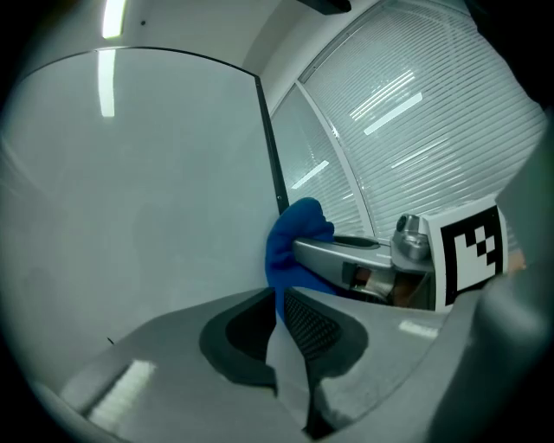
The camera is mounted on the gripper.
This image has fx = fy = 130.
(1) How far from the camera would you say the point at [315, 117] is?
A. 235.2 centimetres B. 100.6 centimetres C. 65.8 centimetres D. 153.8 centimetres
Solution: C
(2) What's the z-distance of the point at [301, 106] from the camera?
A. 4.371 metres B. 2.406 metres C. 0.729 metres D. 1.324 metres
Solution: C
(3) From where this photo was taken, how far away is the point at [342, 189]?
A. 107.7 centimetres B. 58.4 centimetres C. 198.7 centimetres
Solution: B
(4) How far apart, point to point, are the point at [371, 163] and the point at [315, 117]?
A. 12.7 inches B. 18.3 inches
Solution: B
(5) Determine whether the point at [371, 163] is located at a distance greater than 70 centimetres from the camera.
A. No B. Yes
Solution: A
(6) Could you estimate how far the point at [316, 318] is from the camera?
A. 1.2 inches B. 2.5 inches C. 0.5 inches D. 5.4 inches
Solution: B
